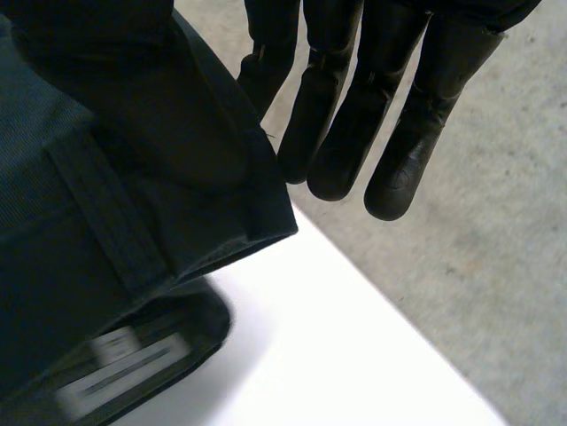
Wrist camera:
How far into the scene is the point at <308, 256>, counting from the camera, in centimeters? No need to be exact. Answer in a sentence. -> From where the picture was taken, the point at <308, 256> is about 51 cm away.
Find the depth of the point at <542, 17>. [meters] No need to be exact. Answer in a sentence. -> The range from the camera to the point at <542, 17> is 0.46 m.
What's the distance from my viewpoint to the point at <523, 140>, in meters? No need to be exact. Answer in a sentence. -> From the lens, the point at <523, 140> is about 0.48 m away.
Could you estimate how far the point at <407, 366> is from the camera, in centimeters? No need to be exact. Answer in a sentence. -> The z-distance from the camera to the point at <407, 366> is 46 cm.
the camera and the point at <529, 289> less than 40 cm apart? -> no
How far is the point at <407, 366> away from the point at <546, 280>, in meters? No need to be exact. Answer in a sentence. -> Measured in 3D, the distance from the point at <407, 366> to the point at <546, 280> is 0.24 m.
